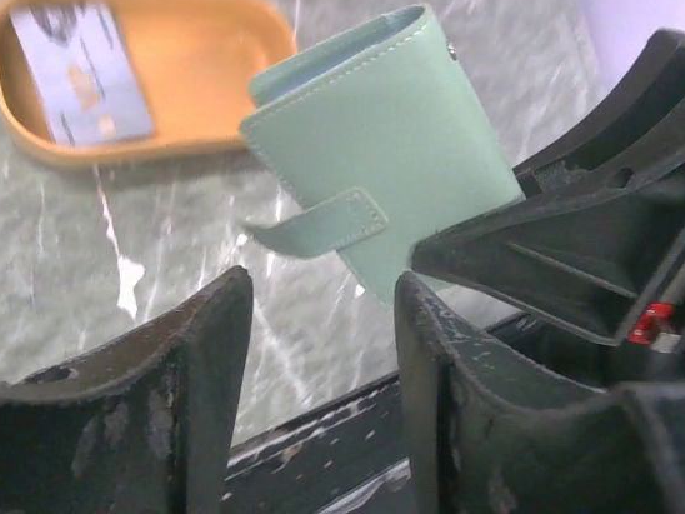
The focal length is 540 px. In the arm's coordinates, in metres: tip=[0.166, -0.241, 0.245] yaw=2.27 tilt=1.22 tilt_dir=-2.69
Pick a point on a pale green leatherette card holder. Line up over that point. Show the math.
Pale green leatherette card holder: pixel (370, 135)
Spot straight below the gripper: (127, 319)
Offset right in the picture ≈ 0.022 m
Offset up in the picture ≈ 0.051 m
Picture right, in the arm's axes = (cos(yaw), sin(yaw)) = (cos(2.27), sin(2.27)) = (-0.644, 0.765)
Picture up, in the arm's axes = (-sin(yaw), cos(yaw)) = (-0.765, -0.644)
Move = offset right × picture right + offset up × picture up = 0.022 × (-0.644, 0.765) + 0.051 × (-0.765, -0.644) = (-0.053, -0.016) m
Target = tip + move = (0.166, -0.241) + (-0.053, -0.016) = (0.113, -0.257) m
Length of the move = √((-0.053)² + (-0.016)²) = 0.055 m
Lined up already (within 0.02 m)? 0.055 ≥ 0.02, so no
